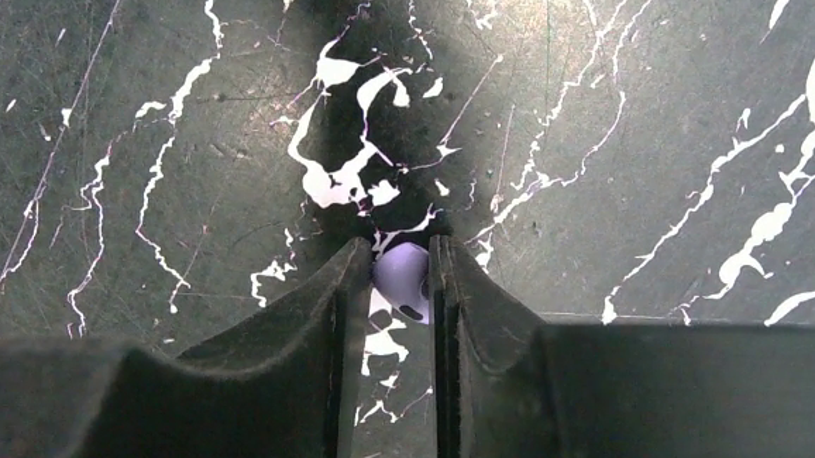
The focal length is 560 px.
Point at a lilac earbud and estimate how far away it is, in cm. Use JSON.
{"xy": [398, 272], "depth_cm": 14.7}
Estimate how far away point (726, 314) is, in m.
0.169
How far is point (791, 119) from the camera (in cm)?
14.4
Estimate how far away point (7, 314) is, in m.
0.155
